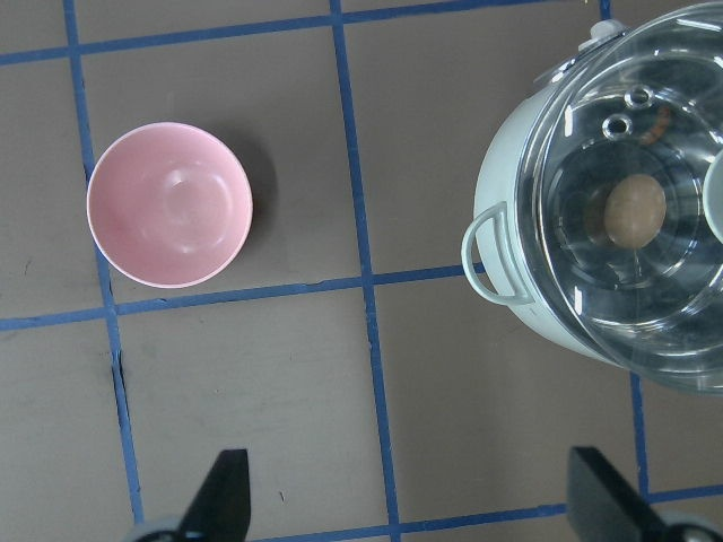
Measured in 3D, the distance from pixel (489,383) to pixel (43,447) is 421 mm.
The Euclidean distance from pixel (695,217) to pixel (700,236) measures 19 mm.
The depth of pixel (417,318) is 482 mm.
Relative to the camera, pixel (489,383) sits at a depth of 484 mm.
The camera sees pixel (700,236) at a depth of 419 mm.
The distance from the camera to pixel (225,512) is 122 mm.
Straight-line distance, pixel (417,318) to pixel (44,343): 346 mm.
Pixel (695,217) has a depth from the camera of 412 mm.
